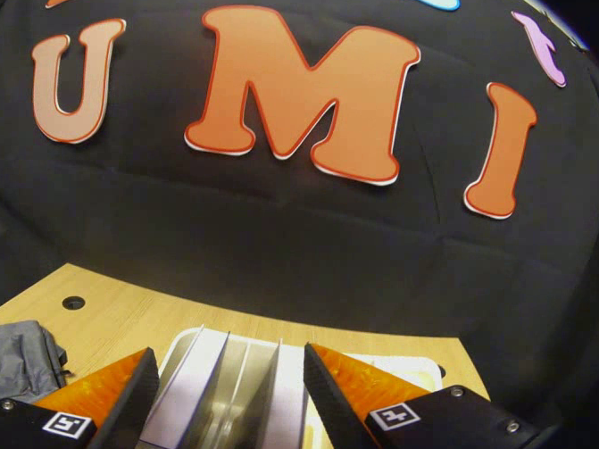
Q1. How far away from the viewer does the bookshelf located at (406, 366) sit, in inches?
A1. 12.5

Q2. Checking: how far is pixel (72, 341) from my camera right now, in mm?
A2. 363

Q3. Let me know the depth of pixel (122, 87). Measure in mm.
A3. 414

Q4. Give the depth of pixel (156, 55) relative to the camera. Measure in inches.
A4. 15.5

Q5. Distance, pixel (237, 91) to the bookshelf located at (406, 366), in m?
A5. 0.527

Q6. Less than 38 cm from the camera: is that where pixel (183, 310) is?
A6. no

